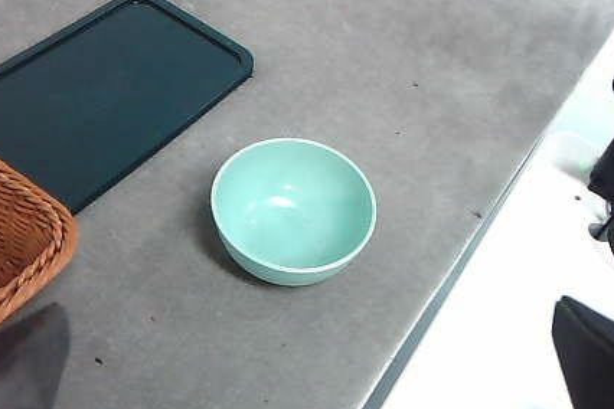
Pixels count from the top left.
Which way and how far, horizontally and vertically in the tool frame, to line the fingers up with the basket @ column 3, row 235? Left by 21.2 cm, then down by 13.3 cm.
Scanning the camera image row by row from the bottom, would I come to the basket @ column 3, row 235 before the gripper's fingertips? No.
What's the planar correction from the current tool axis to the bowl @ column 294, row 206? Left by 1.6 cm, then down by 14.5 cm.
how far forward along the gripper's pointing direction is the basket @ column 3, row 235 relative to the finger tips Approx. 29.7 cm.
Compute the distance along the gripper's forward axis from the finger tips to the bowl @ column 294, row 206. Approx. 36.9 cm.
